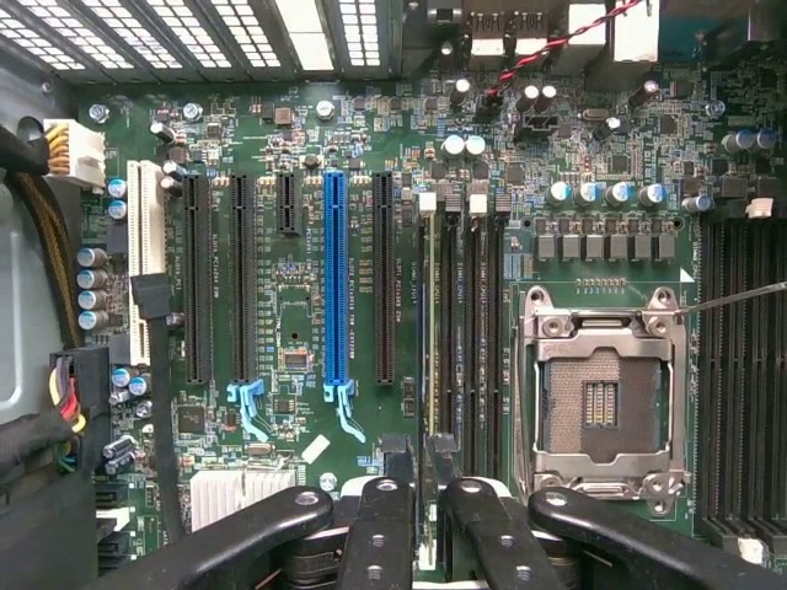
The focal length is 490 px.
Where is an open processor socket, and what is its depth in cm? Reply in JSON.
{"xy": [601, 398], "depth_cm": 21.6}
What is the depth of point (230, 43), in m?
0.182
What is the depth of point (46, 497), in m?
0.174
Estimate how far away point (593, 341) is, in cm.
21.1
